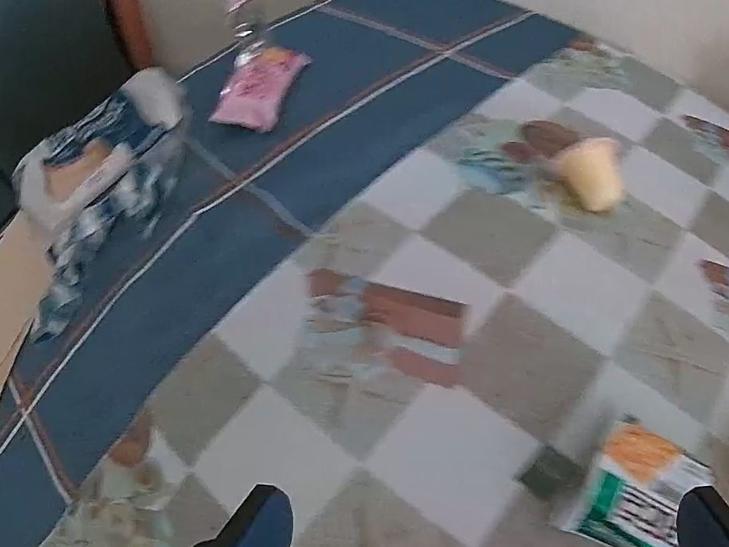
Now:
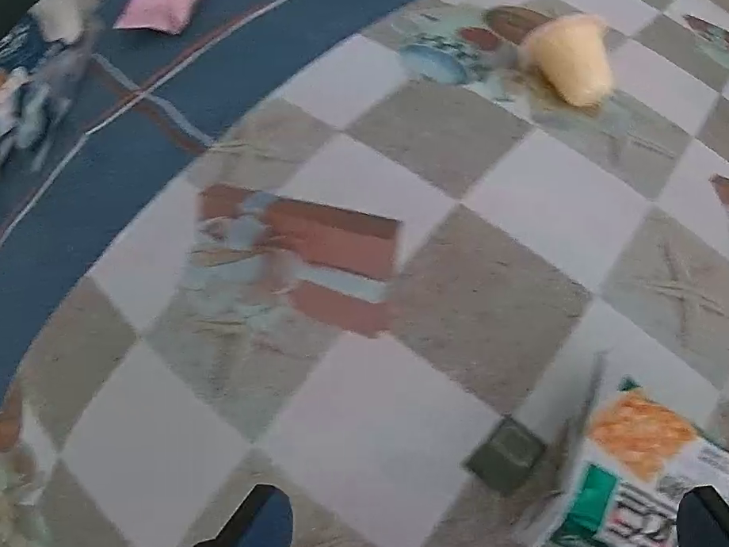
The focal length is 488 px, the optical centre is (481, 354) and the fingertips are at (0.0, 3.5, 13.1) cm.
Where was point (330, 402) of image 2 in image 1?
[419, 433]
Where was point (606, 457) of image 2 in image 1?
[614, 466]
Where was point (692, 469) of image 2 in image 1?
[679, 477]
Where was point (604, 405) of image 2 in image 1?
[612, 432]
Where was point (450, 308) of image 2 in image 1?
[504, 368]
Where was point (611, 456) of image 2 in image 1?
[618, 465]
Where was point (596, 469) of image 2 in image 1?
[608, 474]
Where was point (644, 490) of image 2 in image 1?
[643, 490]
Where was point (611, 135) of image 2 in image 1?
[620, 233]
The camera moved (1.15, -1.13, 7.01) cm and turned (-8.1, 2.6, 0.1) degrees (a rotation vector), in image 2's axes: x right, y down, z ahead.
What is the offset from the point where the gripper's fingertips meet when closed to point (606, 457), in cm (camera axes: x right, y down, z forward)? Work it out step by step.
Same point in image 1: (614, 466)
Lens distortion: small
Without the rotation = (614, 466) rotated by (8.1, -2.6, -0.1) degrees = (588, 394)
Shift in y = 394 - 457 = -63 px
Pixels from centre = 394 - 354 = 40 px
Depth = (focal length · move down - pixels from centre · move ahead) / shift = (488 · (-1.13) - 40 · 7.01) / (-63) = (-551.44 - 280.4) / (-63) = -831.84 / (-63) = 13.2 cm
Right of the camera ≈ 3.5 cm
Down from the camera ≈ 2.9 cm
Offset = (right, down, depth) - fingertips = (3.5, 2.9, 13.2) - (0.0, 3.5, 13.1) = (3.5, -0.6, 0.1) cm
Between the fingers? maybe
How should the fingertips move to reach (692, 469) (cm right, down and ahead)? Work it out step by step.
Same point in image 1: (679, 477)
Lens distortion: noticeable, but triangulation still works here
Without the rotation = (679, 477) rotated by (8.1, -2.6, -0.1) degrees = (649, 404)
Shift in y = 404 - 469 = -65 px
Pixels from centre = 404 - 354 = 50 px
Depth = (focal length · move down - pixels from centre · move ahead) / shift = (488 · (-1.13) - 50 · 7.01) / (-65) = (-551.44 - 350.5) / (-65) = -901.94 / (-65) = 13.9 cm
Right of the camera ≈ 6.6 cm
Down from the camera ≈ 3.6 cm
Offset = (right, down, depth) - fingertips = (6.6, 3.6, 13.9) - (0.0, 3.5, 13.1) = (6.6, 0.1, 0.8) cm
Between the fingers? no
